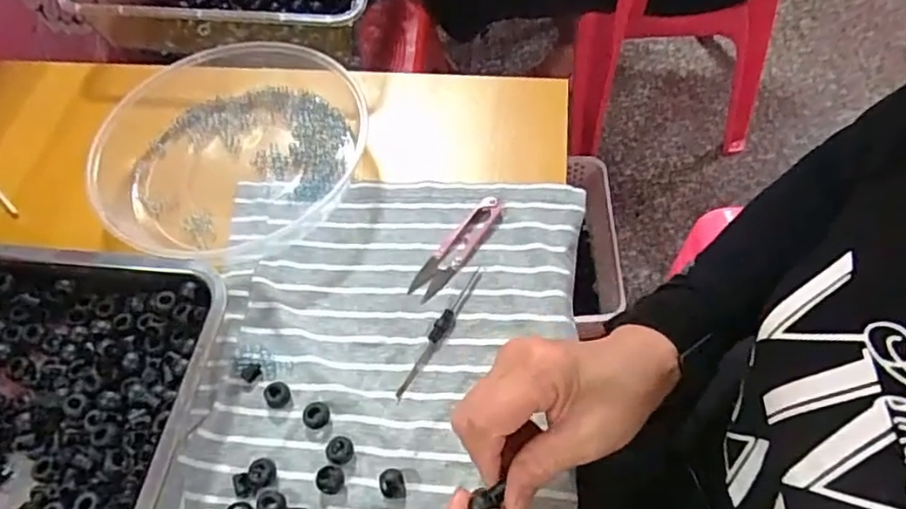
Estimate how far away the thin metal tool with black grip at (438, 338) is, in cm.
45.3
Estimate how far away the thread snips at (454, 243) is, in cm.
49.1
